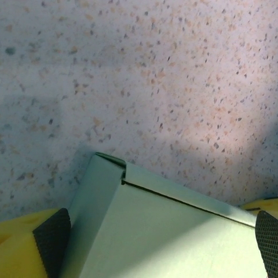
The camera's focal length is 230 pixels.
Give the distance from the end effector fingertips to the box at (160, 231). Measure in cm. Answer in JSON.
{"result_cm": 0.4}
